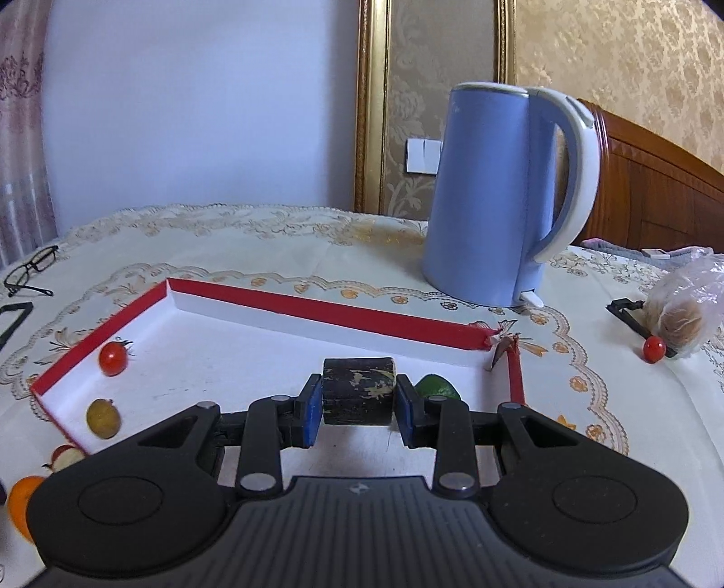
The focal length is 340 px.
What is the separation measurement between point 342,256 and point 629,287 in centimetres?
44.5

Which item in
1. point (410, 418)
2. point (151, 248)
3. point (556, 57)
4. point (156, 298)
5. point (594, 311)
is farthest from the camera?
point (556, 57)

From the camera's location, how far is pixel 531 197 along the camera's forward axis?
287 millimetres

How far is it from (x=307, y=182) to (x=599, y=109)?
3.038 ft

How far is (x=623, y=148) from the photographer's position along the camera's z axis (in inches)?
27.94

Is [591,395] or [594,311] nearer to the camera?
[591,395]

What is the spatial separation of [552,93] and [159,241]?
58.2 cm

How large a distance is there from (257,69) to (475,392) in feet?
3.17

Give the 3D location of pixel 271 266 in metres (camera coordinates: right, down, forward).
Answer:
(-0.108, -0.045, 0.413)

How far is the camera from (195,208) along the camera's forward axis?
2.171 ft

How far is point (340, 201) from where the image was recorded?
0.95m

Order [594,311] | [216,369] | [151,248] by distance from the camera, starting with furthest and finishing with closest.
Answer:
[151,248] > [594,311] > [216,369]

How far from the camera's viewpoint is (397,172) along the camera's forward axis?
0.82m

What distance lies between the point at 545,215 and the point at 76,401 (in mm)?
455

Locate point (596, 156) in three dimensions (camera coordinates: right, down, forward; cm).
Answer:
(20.4, -12.5, 21.7)

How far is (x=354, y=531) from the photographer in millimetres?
45

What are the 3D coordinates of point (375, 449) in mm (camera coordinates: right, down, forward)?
(10, 88, 189)

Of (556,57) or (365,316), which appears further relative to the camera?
(556,57)

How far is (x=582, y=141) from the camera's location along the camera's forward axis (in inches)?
8.35

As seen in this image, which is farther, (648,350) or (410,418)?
(648,350)

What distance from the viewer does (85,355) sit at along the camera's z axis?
0.691ft

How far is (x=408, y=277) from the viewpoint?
15.67 inches
